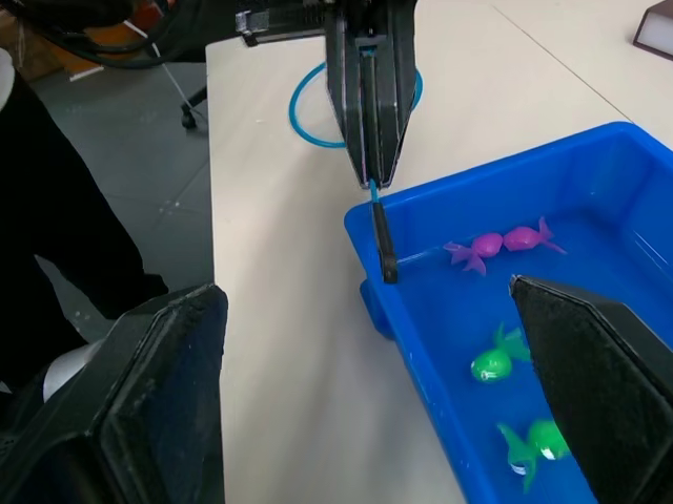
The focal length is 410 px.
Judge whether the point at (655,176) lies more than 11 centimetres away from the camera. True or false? True.
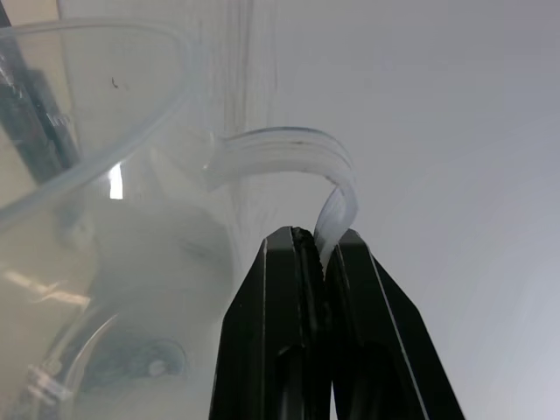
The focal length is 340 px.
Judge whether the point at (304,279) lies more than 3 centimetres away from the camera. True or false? True.
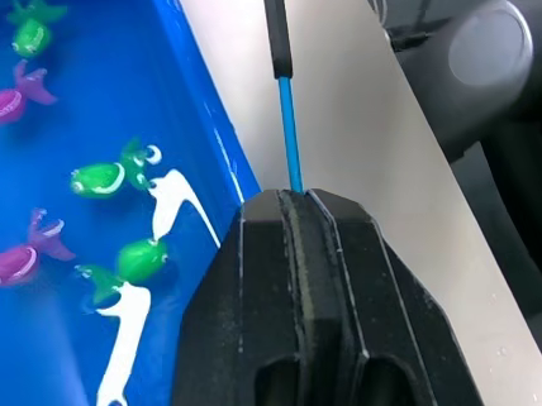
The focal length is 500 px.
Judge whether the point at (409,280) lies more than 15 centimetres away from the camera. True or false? False.
